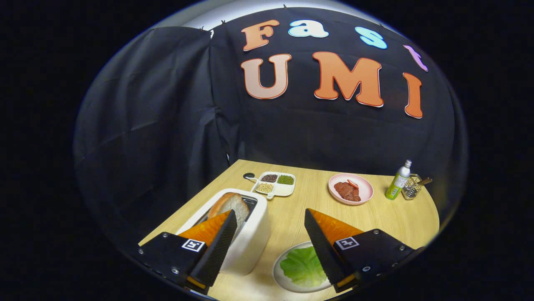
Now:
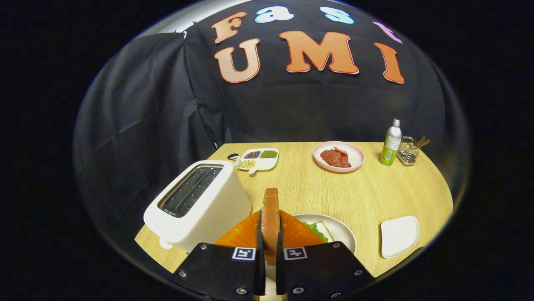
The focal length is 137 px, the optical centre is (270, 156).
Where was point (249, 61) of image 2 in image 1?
[277, 78]
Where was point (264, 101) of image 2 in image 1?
[285, 122]
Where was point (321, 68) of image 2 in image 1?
[348, 98]
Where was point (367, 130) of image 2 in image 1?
[377, 162]
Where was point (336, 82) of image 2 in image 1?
[359, 114]
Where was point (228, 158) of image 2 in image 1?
[244, 177]
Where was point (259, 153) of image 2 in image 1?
[276, 177]
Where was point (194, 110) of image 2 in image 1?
[211, 119]
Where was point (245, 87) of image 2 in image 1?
[268, 105]
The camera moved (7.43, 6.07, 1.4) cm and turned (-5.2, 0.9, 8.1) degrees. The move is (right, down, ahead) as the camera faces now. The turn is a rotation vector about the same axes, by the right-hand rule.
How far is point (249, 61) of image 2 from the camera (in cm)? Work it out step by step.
Match in image 1: (277, 78)
Lens distortion: too large to triangulate
Estimated depth ≈ 57.4 cm
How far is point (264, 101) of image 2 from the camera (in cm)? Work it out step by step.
Match in image 1: (285, 122)
Lens distortion: too large to triangulate
Estimated depth ≈ 71.8 cm
